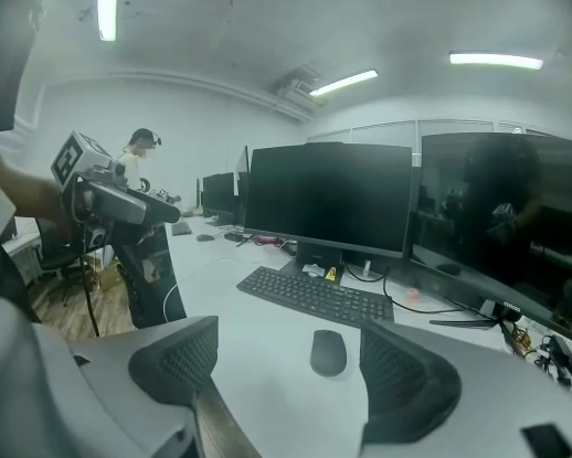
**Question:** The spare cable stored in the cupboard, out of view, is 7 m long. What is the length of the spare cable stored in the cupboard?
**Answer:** 7 m

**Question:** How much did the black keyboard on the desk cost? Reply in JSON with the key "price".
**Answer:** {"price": "can't tell from the photo"}

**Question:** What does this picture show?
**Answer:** A wide-angle view from a gripper over a white desk with monitors, a keyboard and a mouse, with a person standing in the background of the room.

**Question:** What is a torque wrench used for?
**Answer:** It tightens a bolt or nut to a specific torque.

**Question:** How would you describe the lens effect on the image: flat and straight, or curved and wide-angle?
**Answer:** Curved and wide-angle

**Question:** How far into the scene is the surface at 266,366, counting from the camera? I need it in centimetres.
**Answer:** about 22.8 cm

